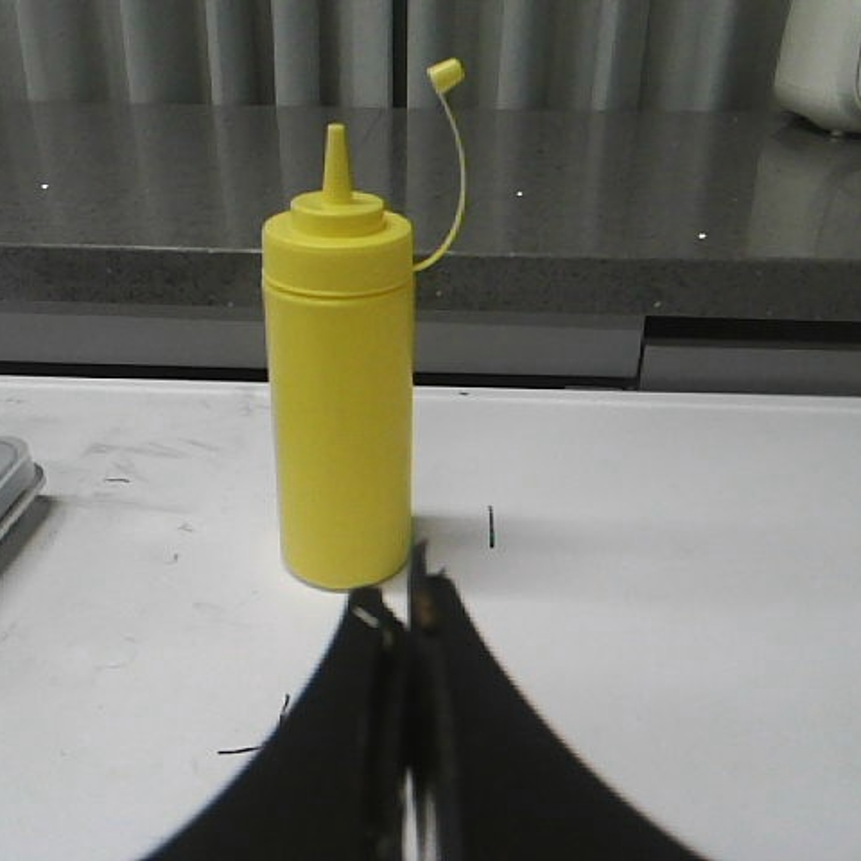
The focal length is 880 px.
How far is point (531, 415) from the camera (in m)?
0.556
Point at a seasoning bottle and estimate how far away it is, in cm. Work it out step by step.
Pixel: (341, 418)
Edge pixels: (338, 124), (338, 589)
Size in pixels = 589 - 124 = 465 px
Real size ≈ 20.0 cm
Distance = focal length · real size / size in pixels = 880 · 20.0 / 465 = 37.8 cm
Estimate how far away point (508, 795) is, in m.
0.068
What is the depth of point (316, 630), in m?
0.381
